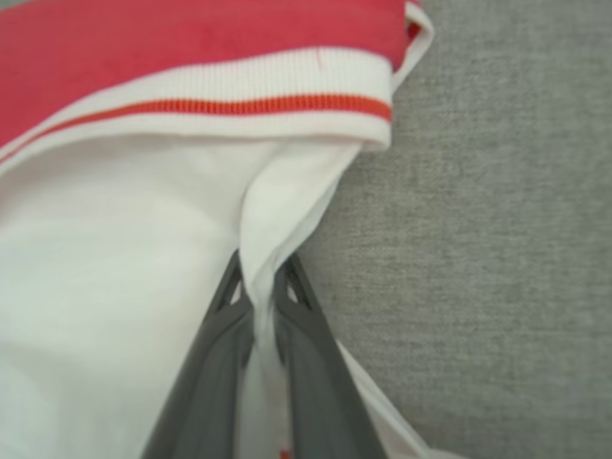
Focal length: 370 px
Judging from the image, how far is the surface at column 499, row 337 from the surface at column 600, row 317? [cm]
2 centimetres.
What's the straight distance from the surface at column 490, row 358 over to the surface at column 580, row 346? [cm]
2 centimetres.
Depth reading at the surface at column 496, row 95?
A) 6 centimetres
B) 15 centimetres
C) 10 centimetres
D) 22 centimetres
C)
The surface at column 584, row 367 — depth?
A) 4 centimetres
B) 9 centimetres
C) 6 centimetres
B)
